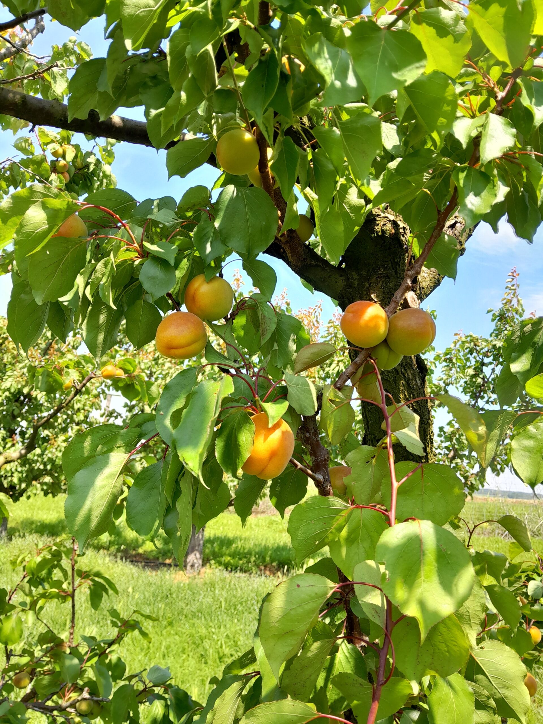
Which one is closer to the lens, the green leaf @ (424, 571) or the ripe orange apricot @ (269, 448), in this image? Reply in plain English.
Looks like the green leaf.
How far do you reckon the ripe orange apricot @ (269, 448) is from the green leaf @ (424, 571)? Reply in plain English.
They're about 16.9 centimeters apart.
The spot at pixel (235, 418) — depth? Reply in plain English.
Depth: 56.9 centimeters.
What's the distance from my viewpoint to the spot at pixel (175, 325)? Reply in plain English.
Close to 63.8 centimeters.
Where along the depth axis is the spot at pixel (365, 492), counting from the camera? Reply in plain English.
Estimated at 63.6 centimeters.
